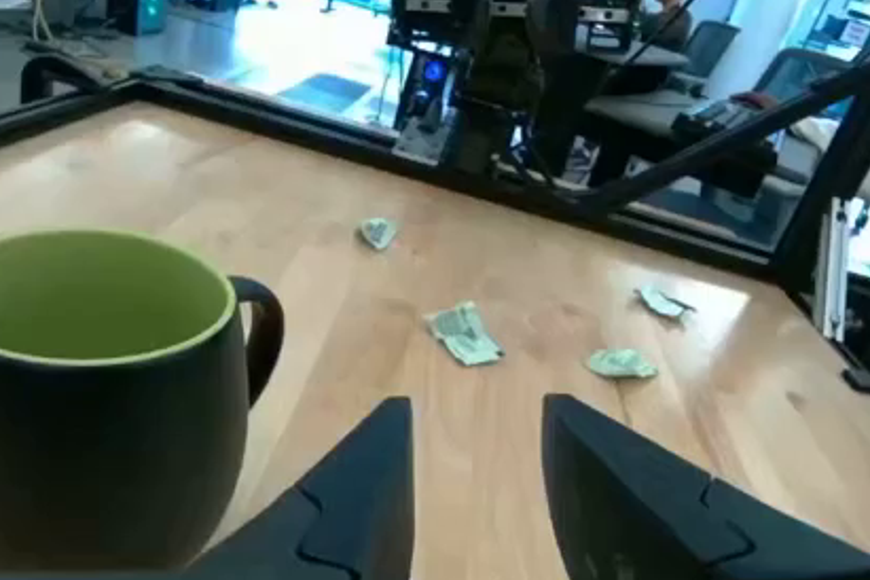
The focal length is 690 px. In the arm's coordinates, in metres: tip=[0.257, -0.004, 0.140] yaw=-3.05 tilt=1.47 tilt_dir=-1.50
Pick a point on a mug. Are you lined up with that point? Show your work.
Mug: pixel (87, 373)
Going straight down, the gripper lands: below the picture
Offset right in the picture ~ -0.080 m
Offset up in the picture ~ 0.054 m
Picture right, in the arm's axes = (cos(yaw), sin(yaw)) = (cos(-3.05), sin(-3.05)) = (-0.996, -0.091)
Picture up, in the arm's axes = (-sin(yaw), cos(yaw)) = (0.091, -0.996)
Move = offset right * picture right + offset up * picture up = -0.080 * (-0.996, -0.091) + 0.054 * (0.091, -0.996) = (0.085, -0.047) m
Goal = tip + move = (0.257, -0.004) + (0.085, -0.047) = (0.342, -0.051) m
Length of the move = sqrt(0.085**2 + (-0.047)**2) = 0.097 m
Lined up (within 0.02 m)? 0.097 >= 0.02, so no
